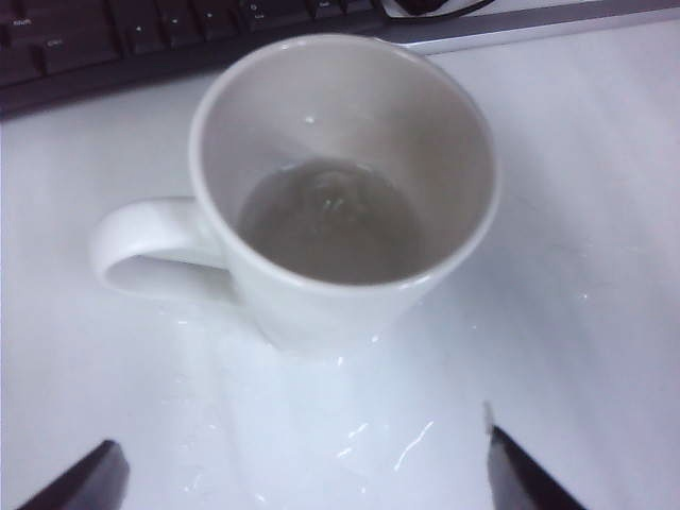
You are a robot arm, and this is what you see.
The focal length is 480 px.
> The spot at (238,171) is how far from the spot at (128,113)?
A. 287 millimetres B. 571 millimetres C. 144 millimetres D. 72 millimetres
C
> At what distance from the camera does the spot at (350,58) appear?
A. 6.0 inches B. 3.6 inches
A
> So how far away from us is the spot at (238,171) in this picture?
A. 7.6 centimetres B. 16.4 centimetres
B
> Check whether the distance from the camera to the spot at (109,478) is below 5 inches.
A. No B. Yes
B
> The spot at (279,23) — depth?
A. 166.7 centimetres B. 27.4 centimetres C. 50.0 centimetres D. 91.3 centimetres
B
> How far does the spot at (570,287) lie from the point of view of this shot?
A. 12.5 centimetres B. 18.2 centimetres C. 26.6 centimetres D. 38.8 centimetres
C
